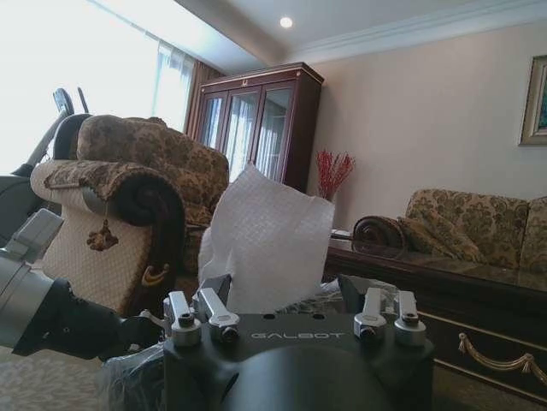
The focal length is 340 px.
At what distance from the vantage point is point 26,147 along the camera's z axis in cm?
296.7

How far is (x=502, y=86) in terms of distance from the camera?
248.8 centimetres

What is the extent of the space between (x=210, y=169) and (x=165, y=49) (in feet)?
8.052

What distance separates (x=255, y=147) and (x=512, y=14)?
2.354 m

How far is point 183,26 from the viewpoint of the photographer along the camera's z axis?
11.011 feet

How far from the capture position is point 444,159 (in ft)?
8.817

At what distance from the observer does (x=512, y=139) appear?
2411 mm

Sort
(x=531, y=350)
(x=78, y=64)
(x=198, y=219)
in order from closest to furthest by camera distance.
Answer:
(x=531, y=350)
(x=198, y=219)
(x=78, y=64)

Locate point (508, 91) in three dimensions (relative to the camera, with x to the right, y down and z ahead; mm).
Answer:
(1782, -870, 2461)

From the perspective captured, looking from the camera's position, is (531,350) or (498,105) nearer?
(531,350)

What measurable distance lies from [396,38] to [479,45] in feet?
2.339

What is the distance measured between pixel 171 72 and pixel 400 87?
257.9 cm

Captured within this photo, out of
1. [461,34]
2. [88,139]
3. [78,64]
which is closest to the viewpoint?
[88,139]

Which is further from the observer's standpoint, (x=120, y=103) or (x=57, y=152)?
(x=120, y=103)

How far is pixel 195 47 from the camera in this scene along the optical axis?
12.355ft

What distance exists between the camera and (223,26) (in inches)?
131.67

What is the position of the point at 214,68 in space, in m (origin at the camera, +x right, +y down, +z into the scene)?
(-0.691, -1.784, 4.248)

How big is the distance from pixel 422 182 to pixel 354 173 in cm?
62.9

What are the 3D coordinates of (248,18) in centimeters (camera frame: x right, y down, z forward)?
(-21.0, -191.5, 335.3)

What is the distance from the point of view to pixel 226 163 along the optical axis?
2277 millimetres

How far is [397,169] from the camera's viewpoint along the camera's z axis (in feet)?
9.581

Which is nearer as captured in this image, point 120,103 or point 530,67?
point 530,67

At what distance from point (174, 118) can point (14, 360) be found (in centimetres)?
344.7
